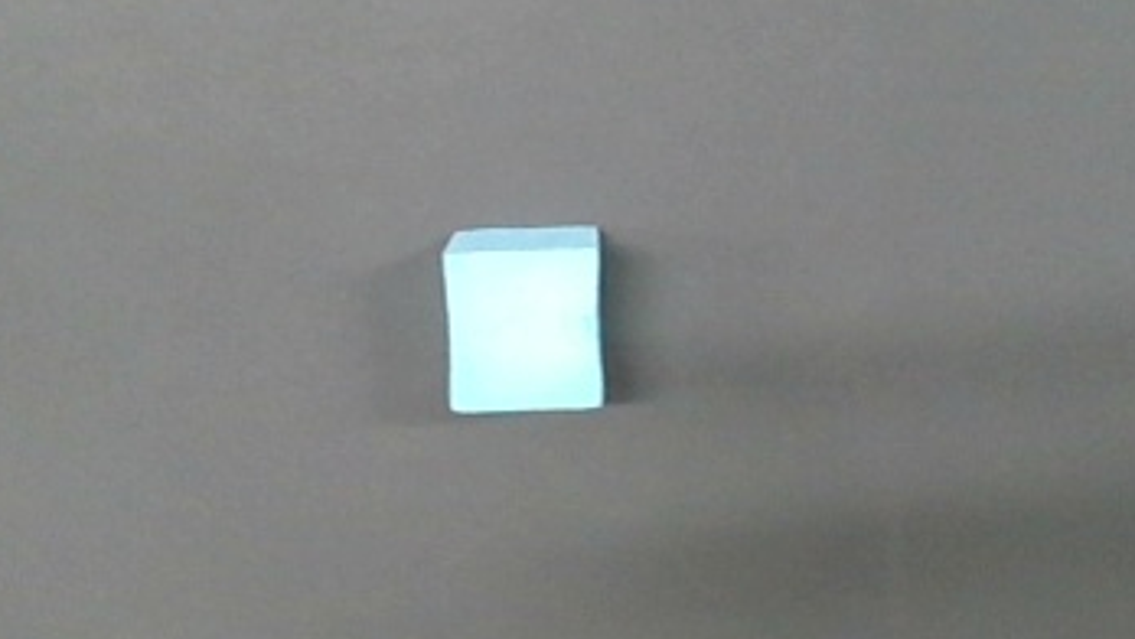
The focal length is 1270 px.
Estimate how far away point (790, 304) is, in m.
0.53
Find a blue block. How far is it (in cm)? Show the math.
Pixel: (520, 285)
Edges: (449, 321), (599, 317)
Apparent span = √((599 − 449)² + (321 − 317)²) = 150 px
Physical span ≈ 5.6 cm
Distance from the camera = focal length × physical span ÷ apparent span = 1270 × 5.6 ÷ 150 = 47.4 cm
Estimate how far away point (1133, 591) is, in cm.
56.8
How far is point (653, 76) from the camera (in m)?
0.51
